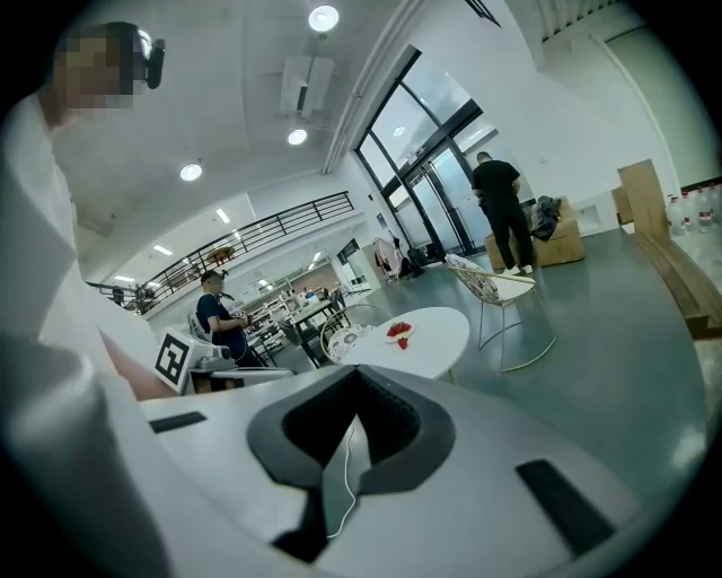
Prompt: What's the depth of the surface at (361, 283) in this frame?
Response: 251.2 in

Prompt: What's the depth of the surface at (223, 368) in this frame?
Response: 7.3 in

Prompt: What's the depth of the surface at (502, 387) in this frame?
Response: 29.5 in

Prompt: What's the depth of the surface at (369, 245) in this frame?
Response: 222.4 in

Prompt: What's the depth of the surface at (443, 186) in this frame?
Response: 132.1 in

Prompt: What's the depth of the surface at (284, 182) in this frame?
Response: 193.5 in

